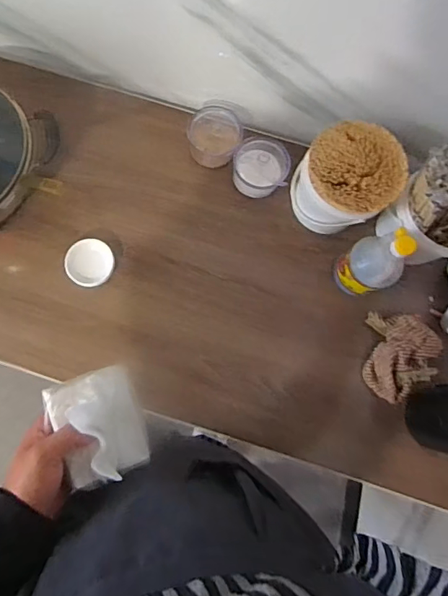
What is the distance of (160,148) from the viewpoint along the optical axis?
0.94 meters

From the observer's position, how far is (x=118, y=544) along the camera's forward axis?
0.40 m

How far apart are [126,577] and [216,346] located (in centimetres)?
54.7

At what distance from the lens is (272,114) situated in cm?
91.7

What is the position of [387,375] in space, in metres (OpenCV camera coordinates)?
(0.285, 0.128, 0.881)

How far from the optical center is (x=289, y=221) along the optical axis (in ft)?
3.05

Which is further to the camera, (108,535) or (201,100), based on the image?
(201,100)

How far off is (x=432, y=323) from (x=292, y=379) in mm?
292

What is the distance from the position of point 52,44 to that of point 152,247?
0.47m

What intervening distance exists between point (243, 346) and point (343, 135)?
0.41m

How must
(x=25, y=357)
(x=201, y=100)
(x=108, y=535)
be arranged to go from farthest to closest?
(x=201, y=100)
(x=25, y=357)
(x=108, y=535)

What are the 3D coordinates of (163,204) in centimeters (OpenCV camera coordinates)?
(-12.3, -19.3, 92.9)

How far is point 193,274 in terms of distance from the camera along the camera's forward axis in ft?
3.01

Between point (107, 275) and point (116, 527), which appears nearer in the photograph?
point (116, 527)

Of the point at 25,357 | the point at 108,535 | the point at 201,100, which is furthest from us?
the point at 201,100

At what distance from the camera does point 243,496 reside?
0.47 metres

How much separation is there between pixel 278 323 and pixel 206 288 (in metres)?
0.15

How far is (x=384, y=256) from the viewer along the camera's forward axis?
0.77 m

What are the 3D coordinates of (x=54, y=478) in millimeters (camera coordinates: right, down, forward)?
(-158, 164, 458)

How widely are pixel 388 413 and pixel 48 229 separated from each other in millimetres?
786

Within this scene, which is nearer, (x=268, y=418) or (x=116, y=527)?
(x=116, y=527)

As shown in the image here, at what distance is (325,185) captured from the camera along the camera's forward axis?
764 mm

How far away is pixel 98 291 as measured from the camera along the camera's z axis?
2.901 feet
